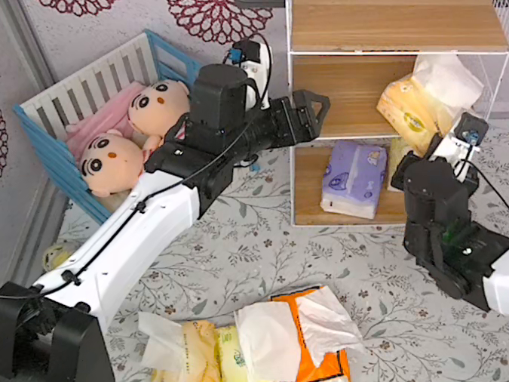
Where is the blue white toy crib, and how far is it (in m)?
(50, 114), 1.006 m
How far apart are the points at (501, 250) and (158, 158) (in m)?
0.393
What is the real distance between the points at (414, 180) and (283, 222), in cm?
48.1
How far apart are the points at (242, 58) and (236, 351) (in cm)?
43.3
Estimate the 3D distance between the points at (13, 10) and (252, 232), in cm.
60.1
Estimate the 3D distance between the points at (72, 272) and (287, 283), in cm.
54.1
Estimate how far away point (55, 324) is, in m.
0.486
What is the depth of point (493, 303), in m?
0.605
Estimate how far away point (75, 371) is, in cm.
44.4
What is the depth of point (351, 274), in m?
0.997
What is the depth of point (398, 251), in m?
1.029
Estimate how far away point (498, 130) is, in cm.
122.2
